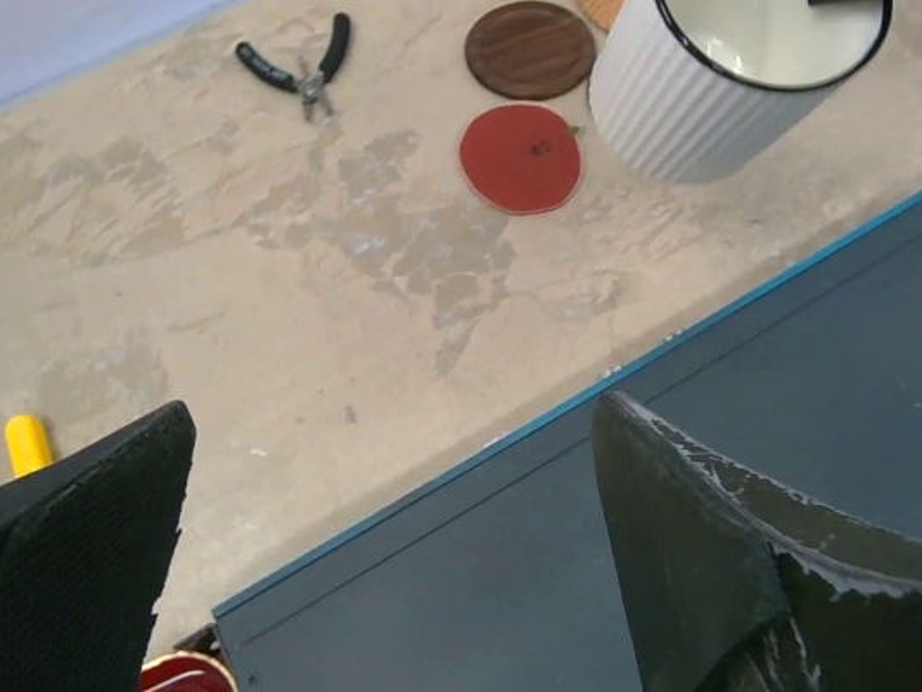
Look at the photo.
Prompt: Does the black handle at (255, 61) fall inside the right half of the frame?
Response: no

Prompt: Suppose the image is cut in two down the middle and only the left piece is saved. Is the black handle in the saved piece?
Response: yes

